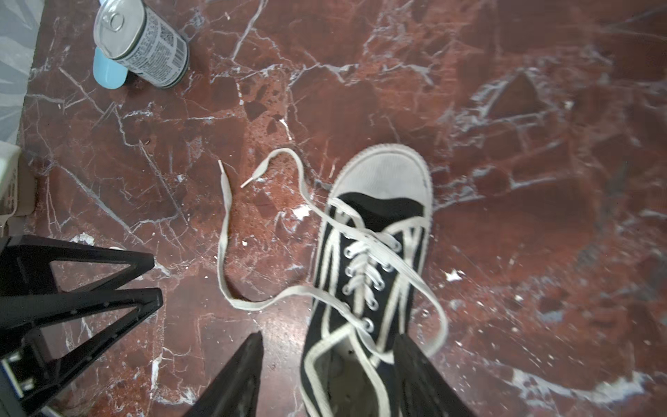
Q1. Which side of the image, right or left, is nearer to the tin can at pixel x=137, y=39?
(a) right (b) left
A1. (b) left

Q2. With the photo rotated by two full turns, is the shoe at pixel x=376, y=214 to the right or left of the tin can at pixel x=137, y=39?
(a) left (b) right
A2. (b) right

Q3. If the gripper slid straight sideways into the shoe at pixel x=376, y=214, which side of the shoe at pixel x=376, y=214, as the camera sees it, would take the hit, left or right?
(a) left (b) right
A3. (a) left

